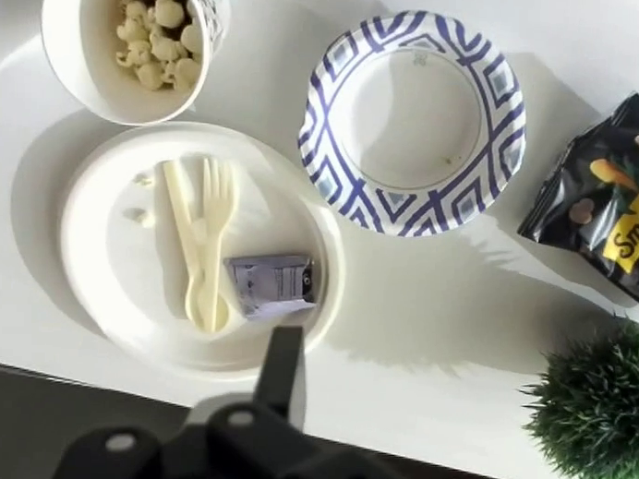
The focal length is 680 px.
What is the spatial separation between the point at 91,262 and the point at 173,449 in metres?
0.467

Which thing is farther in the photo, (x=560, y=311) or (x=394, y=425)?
(x=394, y=425)

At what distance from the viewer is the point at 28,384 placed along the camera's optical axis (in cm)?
156.2

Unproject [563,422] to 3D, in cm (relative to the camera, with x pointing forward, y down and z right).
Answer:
(45.1, 12.6, 16.8)

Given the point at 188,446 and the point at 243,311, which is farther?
the point at 243,311

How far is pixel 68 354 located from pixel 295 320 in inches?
8.41

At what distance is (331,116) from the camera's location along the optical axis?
473 mm

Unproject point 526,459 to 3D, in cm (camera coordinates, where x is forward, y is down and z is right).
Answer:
(60.2, 20.2, 19.0)

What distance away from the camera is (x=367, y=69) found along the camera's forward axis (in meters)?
0.465

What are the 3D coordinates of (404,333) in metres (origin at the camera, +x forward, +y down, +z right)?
(0.558, 0.079, 0.071)

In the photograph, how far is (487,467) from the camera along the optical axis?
2.008 feet

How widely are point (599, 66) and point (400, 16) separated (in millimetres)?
141

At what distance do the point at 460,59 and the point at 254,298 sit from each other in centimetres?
23.6

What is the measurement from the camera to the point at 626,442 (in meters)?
0.436

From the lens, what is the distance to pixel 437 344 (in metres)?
0.559

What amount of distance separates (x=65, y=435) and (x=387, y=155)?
1.410 metres

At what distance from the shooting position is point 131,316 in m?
0.573

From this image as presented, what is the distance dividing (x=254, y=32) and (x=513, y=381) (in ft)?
1.144

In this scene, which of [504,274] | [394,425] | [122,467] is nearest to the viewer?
[122,467]

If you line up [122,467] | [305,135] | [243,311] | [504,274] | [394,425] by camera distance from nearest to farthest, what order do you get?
1. [122,467]
2. [305,135]
3. [504,274]
4. [243,311]
5. [394,425]

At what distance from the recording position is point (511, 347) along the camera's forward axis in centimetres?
55.1

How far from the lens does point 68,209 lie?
523mm
